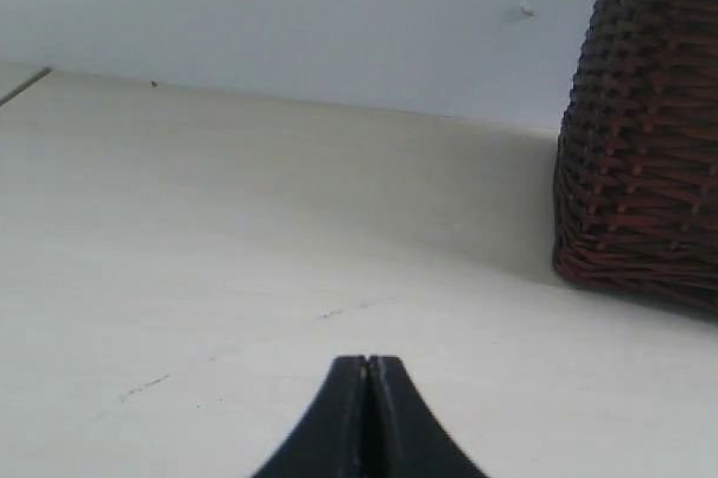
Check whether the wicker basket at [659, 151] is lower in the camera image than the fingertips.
no

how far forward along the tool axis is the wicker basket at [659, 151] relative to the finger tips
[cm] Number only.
27.0

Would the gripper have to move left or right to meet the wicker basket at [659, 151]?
right

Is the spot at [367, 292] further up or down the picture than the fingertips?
up

